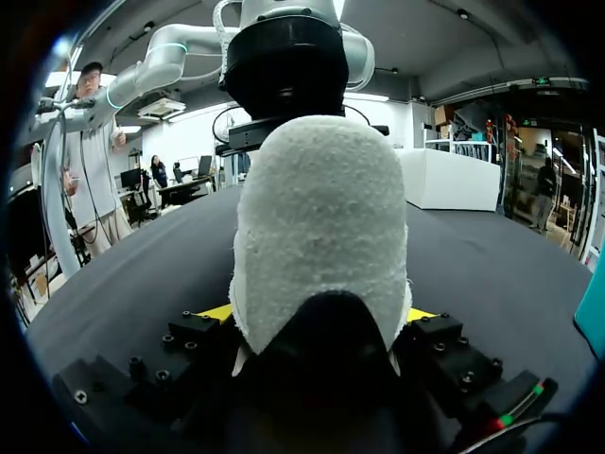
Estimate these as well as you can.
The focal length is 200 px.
**Question:** Find the distance between the spot at pixel x=399, y=246 and the camera. Measure in centimetres.
**Answer:** 7.2

**Question:** I'd like the distance from the camera to the spot at pixel x=288, y=163. Measure in centimetres.
**Answer:** 6.5

**Question:** the camera and the spot at pixel x=206, y=114 more than 710 centimeters apart? Yes or no?
**Answer:** no

